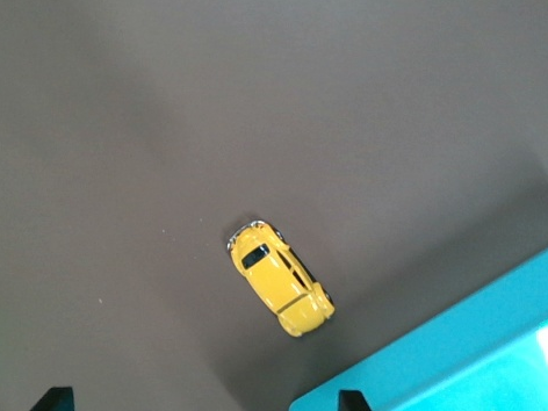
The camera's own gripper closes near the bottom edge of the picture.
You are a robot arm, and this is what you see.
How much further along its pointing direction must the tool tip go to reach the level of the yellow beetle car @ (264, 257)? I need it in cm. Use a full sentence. The fingertips would come level with the yellow beetle car @ (264, 257) after a forward move of 20.1 centimetres.
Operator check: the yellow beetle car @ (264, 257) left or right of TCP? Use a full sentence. To bring the tool in line with the yellow beetle car @ (264, 257), nudge it right.
